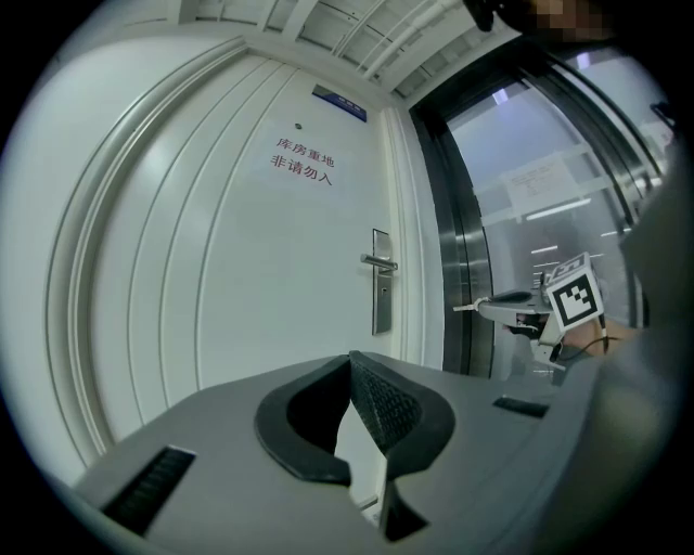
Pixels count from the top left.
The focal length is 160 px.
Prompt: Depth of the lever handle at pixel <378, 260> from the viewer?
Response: 42cm.

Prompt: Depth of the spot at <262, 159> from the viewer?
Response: 35cm.

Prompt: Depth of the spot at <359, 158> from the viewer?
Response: 54cm.

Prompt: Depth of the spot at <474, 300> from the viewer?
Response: 64cm.

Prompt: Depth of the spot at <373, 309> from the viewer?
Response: 47cm.

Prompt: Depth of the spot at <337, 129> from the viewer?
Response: 51cm.

